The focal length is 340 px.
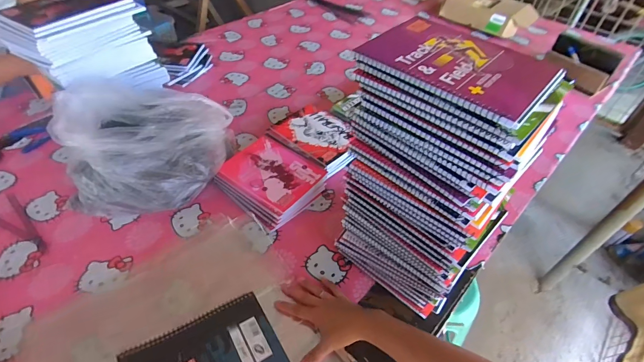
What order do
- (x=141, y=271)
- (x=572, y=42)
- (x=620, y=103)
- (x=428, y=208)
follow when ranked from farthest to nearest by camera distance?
(x=620, y=103)
(x=572, y=42)
(x=141, y=271)
(x=428, y=208)

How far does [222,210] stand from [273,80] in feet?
1.78

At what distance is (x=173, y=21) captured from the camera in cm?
230.6

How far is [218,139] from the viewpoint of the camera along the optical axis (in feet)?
2.45

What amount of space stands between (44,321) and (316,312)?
455 millimetres

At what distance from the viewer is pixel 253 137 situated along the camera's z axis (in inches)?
35.83

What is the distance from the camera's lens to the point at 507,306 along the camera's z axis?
153.7 centimetres

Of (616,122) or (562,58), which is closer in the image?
(562,58)

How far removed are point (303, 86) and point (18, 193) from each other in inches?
29.94

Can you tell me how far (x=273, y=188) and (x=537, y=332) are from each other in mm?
1519

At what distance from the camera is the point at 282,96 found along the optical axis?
1049 mm

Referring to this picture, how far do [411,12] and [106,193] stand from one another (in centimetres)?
139.1

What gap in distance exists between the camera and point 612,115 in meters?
1.58

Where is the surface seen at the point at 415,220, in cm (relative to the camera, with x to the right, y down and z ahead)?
(13.0, 5.5, 47.1)

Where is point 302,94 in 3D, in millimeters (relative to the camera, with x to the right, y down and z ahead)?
(-58, -263, 1056)

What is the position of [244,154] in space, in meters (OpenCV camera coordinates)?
(-0.180, -0.062, 0.802)

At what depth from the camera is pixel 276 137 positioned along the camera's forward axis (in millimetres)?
842

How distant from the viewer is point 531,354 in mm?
1450

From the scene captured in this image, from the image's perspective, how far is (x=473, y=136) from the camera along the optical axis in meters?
0.35

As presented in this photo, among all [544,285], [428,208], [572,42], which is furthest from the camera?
[544,285]

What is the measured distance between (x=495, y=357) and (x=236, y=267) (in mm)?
1334

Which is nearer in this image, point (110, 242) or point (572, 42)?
point (110, 242)

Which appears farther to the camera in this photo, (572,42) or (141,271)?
(572,42)
